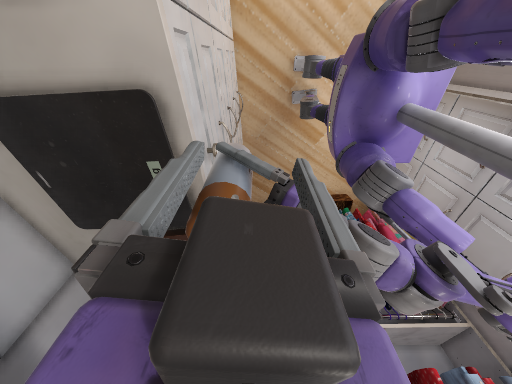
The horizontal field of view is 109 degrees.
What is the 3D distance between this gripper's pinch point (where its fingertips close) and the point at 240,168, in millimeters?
100

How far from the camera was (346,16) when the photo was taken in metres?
1.097

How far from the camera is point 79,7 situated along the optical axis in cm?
24.5

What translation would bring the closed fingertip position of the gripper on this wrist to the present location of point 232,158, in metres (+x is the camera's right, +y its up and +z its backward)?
(-0.030, 0.020, -0.110)

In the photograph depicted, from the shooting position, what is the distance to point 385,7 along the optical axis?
44.2 cm

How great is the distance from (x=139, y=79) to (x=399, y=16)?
0.524 meters

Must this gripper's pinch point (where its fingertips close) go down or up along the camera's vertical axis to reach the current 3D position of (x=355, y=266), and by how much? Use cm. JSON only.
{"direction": "down", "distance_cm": 5.7}

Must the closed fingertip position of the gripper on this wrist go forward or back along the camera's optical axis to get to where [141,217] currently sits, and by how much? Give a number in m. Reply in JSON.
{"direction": "back", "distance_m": 0.086}

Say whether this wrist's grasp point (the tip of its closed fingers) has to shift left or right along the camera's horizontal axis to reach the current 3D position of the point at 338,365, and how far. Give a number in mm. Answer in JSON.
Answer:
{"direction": "right", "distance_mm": 17}

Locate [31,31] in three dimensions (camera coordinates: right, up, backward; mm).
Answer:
(-315, 225, -259)

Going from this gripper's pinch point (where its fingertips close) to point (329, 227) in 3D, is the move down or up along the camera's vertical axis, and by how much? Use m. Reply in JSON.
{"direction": "down", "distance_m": 0.049}

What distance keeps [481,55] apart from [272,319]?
1.450 ft

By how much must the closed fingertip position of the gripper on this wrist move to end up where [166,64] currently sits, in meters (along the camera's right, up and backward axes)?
(-0.131, 0.164, -0.115)

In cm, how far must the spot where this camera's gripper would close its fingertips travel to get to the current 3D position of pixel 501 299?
27.2

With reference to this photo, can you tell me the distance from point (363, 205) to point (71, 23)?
224.3cm

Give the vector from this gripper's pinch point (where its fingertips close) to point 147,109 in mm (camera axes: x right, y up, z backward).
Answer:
(-169, 103, -131)

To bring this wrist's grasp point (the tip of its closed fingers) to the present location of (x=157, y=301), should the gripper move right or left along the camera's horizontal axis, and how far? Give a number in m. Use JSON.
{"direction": "left", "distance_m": 0.020}

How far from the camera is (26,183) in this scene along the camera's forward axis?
411mm

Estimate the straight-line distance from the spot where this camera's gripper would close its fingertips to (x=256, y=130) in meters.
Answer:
1.413

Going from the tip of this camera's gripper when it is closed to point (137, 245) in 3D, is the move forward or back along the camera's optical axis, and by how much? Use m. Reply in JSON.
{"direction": "back", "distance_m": 0.108}
